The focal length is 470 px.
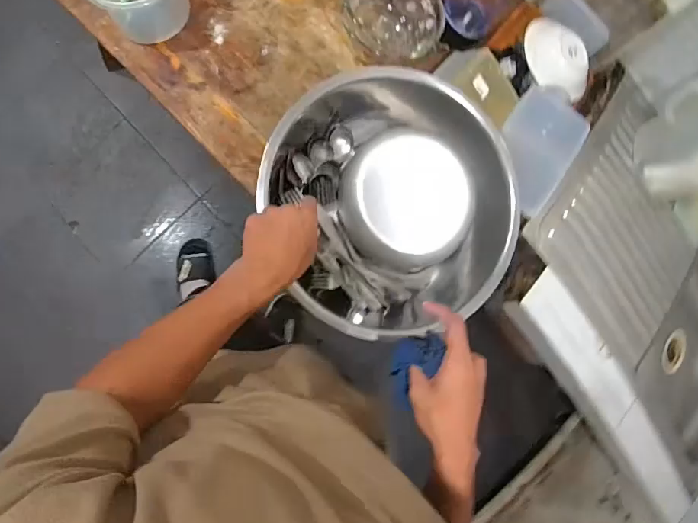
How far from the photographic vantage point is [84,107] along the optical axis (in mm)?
1382

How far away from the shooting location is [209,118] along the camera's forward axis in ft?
2.426

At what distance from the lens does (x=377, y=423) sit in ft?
1.934

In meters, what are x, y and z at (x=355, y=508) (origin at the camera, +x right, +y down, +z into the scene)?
(0.014, 0.177, 0.305)

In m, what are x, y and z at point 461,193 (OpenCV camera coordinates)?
(0.167, -0.095, 0.672)

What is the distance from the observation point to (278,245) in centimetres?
53.9

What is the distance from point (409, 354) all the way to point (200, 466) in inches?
12.18

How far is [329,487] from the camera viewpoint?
32.3cm

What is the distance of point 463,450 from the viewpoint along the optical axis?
1.510 feet

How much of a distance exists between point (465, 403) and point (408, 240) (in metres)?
0.267

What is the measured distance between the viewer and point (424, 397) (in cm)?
48.7

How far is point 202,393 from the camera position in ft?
1.628

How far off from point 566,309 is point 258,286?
0.585m

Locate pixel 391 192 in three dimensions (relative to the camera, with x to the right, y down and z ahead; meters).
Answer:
(0.060, -0.093, 0.646)

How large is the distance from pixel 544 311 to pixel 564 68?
431 millimetres

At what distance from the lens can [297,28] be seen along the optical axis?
30.50 inches
